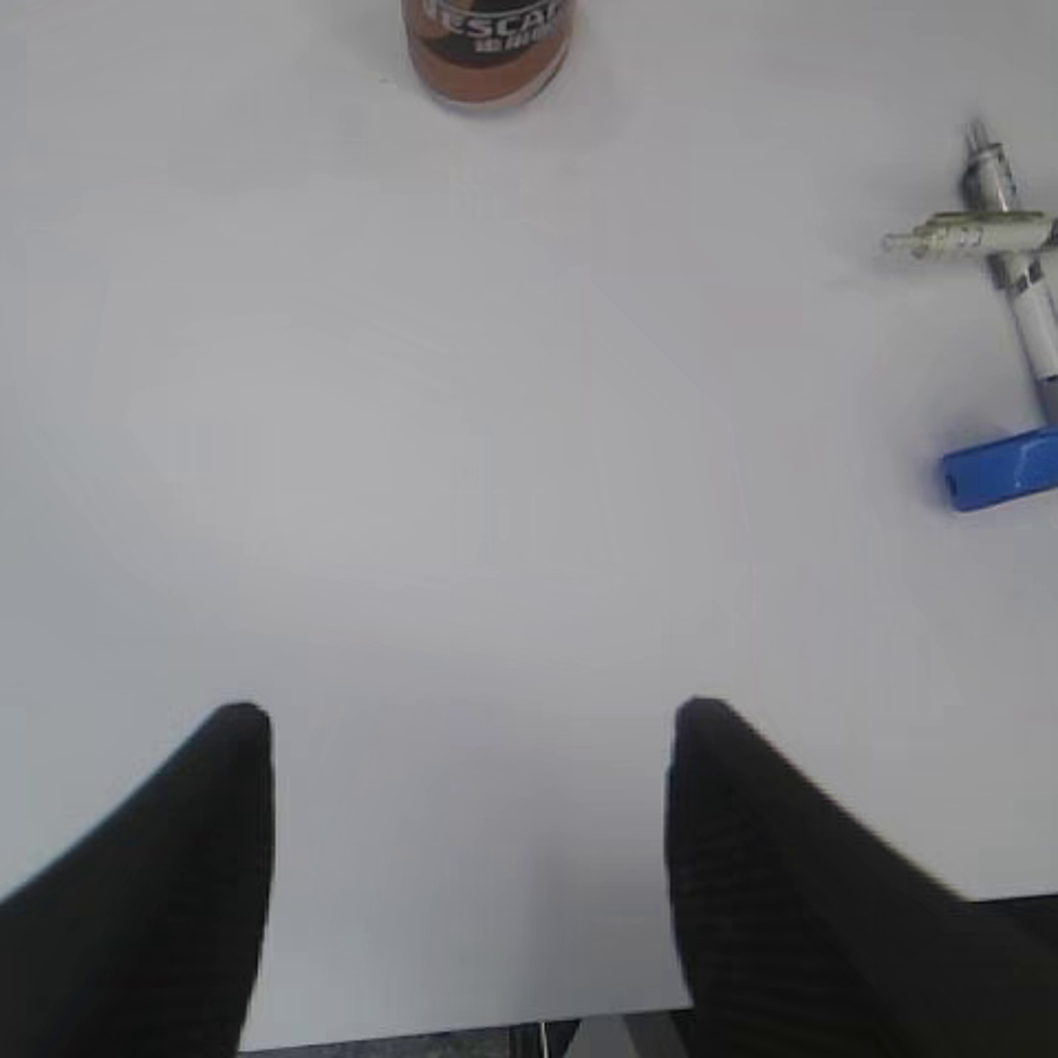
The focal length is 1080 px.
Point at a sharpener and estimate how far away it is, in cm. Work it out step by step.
Pixel: (1015, 468)
Edge pixels: (1009, 437), (1025, 497)
Apparent size = sqrt((1025 - 1009)^2 + (497 - 437)^2) = 62 px
Physical size: about 1.9 cm
Distance from the camera = focal length * physical size / apparent size = 1080 * 1.9 / 62 = 33.1 cm
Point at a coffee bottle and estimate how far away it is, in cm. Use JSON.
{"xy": [492, 38], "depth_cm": 33.7}
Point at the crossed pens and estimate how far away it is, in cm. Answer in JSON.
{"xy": [1023, 230], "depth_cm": 36.2}
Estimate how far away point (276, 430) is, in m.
0.378
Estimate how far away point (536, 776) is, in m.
0.363
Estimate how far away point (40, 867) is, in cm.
36.3
